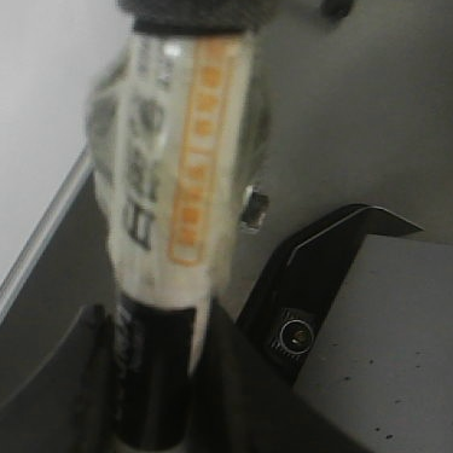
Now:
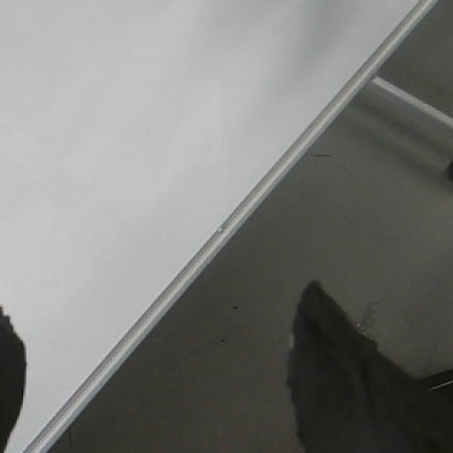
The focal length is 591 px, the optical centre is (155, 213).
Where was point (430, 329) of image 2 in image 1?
[317, 173]
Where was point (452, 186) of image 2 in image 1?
[327, 23]
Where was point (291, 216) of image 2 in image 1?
hidden
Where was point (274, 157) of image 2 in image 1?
hidden
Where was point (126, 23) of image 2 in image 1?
out of view
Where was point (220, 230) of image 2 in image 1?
hidden
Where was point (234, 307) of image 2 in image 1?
hidden
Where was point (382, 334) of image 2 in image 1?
[273, 186]
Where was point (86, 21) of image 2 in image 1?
out of view
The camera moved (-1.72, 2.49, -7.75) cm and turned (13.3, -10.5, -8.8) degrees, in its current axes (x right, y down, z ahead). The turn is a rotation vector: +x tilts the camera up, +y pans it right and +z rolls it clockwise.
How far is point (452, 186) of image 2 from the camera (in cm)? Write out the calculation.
In image 1: (327, 23)
Lens distortion: small
With the camera's turn undone = (327, 23) rotated by (-13.3, 10.5, 8.8) degrees = (460, 195)
Disparity in y = 195 − 186 = 9 px, too small to triangulate
Depth ≈ 121.5 cm
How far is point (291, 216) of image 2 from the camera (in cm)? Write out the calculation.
In image 1: hidden, so can't triangulate
Depth ≈ 122.0 cm
